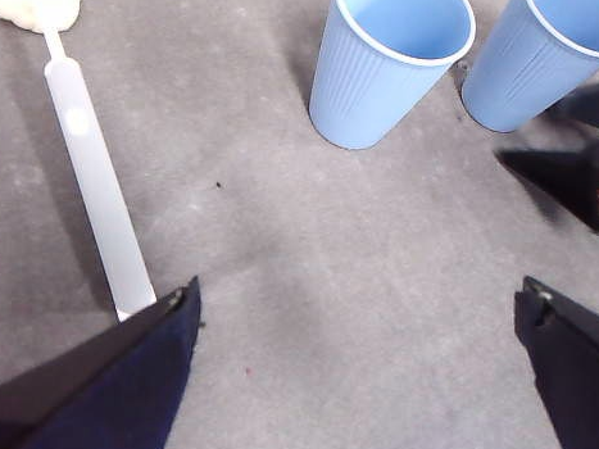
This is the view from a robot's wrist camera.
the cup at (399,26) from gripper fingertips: 28.0 cm
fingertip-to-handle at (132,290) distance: 19.9 cm
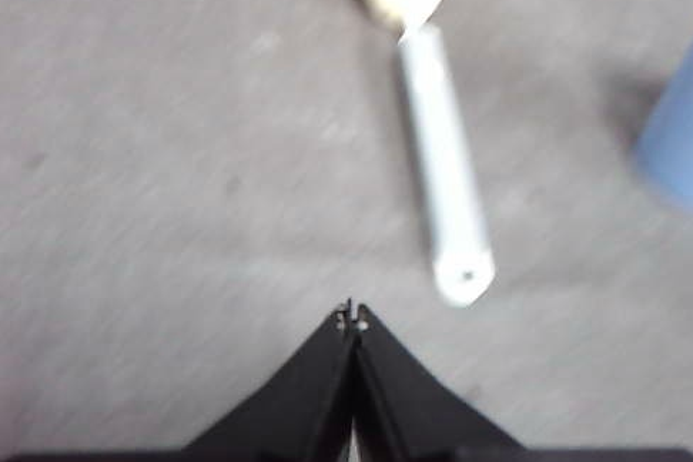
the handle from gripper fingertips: 12.8 cm
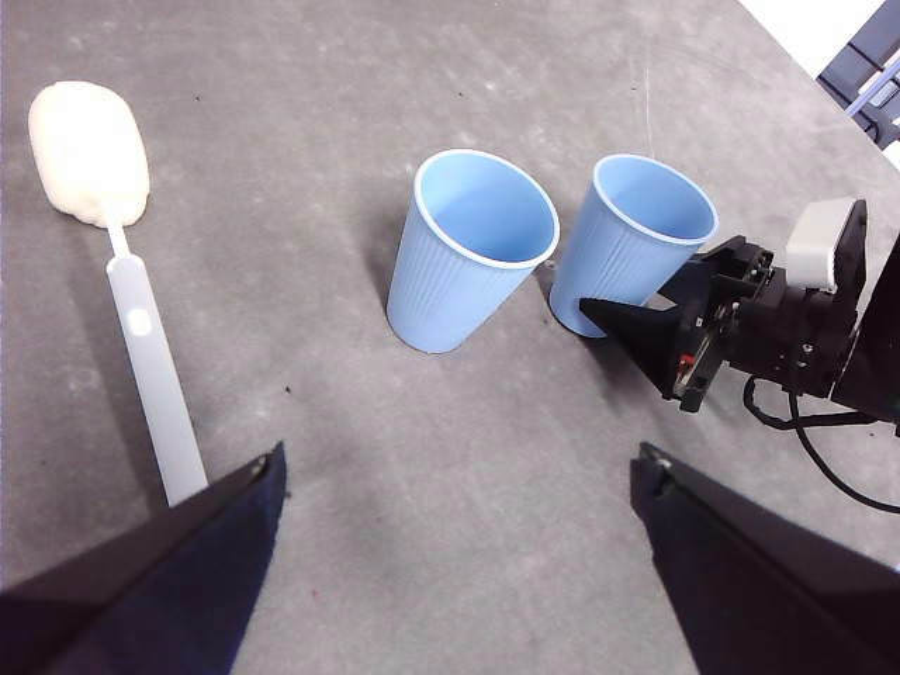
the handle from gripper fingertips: 23.4 cm
